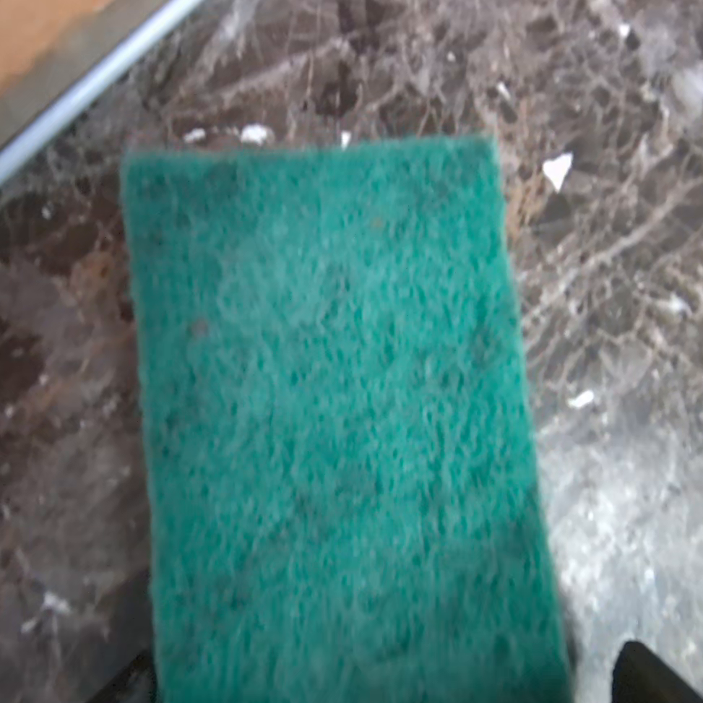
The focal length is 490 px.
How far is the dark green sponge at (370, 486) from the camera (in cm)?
8.5
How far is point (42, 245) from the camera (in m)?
0.10
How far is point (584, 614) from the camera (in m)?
0.11
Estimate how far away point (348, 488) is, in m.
0.09
